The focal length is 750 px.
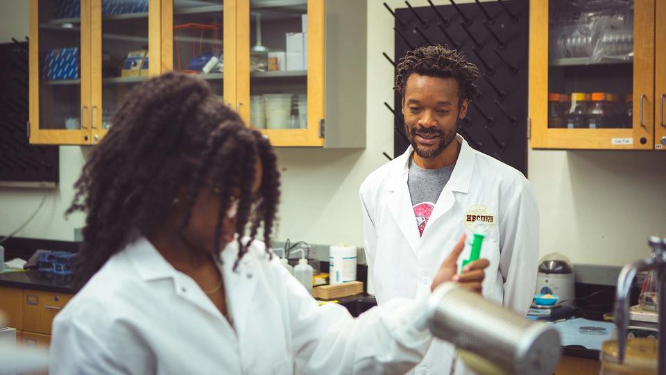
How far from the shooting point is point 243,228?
133 centimetres

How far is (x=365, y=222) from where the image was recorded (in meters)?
2.60

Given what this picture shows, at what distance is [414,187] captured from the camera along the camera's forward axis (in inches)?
96.6

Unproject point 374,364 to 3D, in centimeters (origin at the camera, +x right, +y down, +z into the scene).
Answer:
(8, 34, 146)

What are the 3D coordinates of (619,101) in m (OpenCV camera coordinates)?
(0.98, -0.30, 2.59)

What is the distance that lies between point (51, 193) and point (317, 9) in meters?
2.03

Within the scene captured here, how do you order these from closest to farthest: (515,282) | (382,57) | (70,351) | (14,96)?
1. (70,351)
2. (515,282)
3. (382,57)
4. (14,96)

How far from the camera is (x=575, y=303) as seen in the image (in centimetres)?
290

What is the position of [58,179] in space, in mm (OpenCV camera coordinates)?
(-1510, -44, 4145)

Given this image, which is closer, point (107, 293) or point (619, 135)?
point (107, 293)

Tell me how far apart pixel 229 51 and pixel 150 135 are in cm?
205

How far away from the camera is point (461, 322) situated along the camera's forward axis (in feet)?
3.65

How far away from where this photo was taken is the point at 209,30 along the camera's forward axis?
131 inches

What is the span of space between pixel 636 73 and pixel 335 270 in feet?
4.63

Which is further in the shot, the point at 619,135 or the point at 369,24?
the point at 369,24

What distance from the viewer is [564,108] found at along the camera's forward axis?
2.67 m

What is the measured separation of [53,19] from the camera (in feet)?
12.3

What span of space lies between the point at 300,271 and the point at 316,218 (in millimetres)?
500

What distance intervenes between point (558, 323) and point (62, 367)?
1929 mm

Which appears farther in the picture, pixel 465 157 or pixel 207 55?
pixel 207 55

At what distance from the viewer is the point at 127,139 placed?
50.6 inches

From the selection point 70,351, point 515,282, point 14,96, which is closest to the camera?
point 70,351

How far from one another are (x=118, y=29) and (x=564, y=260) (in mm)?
2279
